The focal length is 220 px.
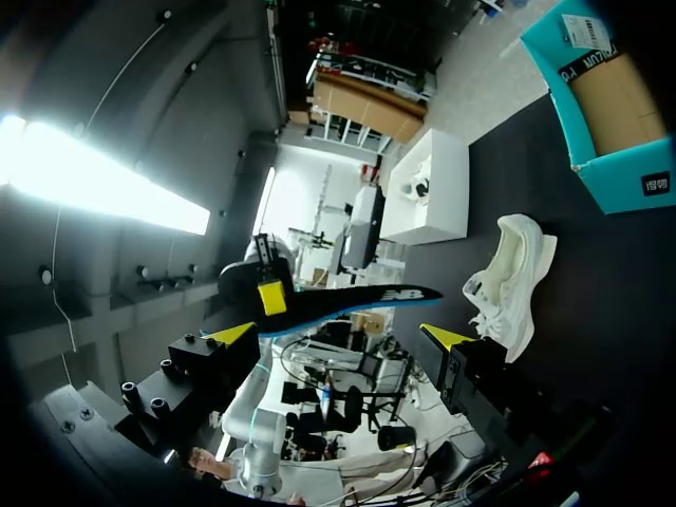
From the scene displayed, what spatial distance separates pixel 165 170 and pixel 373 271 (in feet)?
11.896

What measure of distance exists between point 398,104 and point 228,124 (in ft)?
10.276

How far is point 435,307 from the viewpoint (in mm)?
625

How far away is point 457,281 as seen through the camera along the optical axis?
54.7 cm

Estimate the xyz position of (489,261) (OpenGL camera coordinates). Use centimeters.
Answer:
(34.9, -2.9, -43.5)

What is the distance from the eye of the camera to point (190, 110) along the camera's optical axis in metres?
2.212

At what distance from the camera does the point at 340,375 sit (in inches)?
97.26

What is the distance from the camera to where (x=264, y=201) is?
15.861 ft

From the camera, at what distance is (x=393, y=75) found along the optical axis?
2590 millimetres

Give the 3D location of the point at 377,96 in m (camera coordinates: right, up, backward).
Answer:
(0.581, 2.326, -2.811)

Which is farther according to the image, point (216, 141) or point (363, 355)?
point (216, 141)

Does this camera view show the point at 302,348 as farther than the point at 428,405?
Yes

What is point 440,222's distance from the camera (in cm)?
53.0

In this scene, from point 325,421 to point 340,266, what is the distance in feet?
6.803

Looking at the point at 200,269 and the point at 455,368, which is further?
the point at 200,269

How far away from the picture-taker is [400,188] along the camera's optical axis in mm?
845

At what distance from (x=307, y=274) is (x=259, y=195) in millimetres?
2130

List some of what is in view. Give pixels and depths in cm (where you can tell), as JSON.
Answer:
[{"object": "shoe", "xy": [512, 279], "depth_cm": 26.3}, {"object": "insole", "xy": [349, 306]}]
